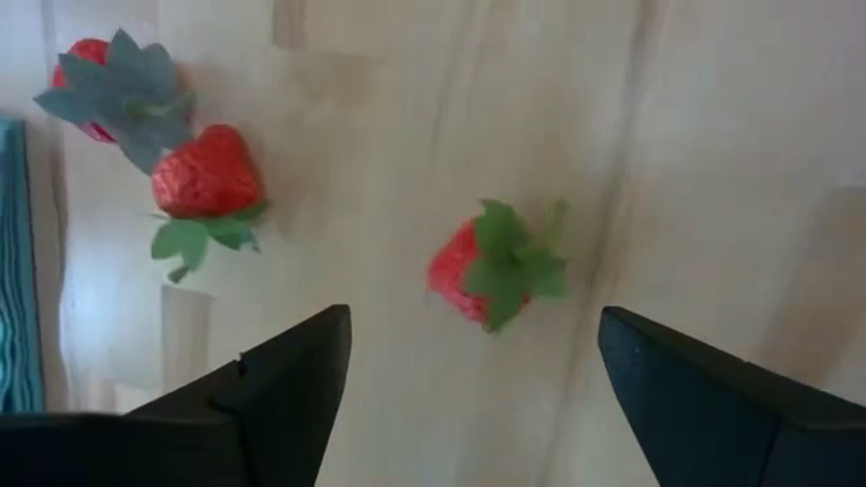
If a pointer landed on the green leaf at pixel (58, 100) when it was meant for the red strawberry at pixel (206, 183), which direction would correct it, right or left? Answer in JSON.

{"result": "right"}

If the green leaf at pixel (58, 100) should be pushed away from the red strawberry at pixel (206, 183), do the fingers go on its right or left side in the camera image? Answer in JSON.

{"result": "right"}

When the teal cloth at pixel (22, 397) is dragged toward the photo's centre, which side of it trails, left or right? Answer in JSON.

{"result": "left"}

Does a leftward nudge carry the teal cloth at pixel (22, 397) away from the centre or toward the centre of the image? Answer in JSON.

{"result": "away from the centre"}

